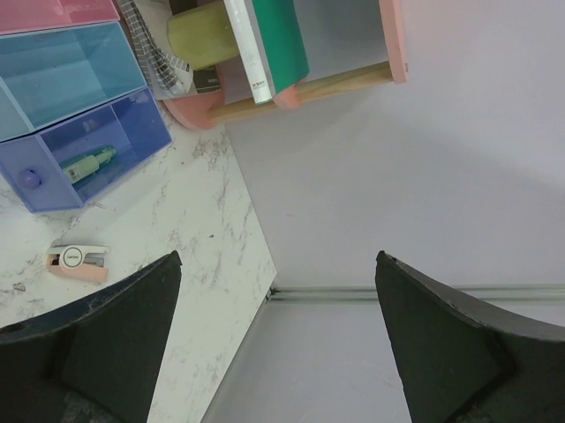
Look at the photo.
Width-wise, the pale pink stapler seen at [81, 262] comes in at 3 centimeters.
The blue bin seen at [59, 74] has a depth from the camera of 39 centimeters.
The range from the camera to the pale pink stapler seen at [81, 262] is 37 centimeters.
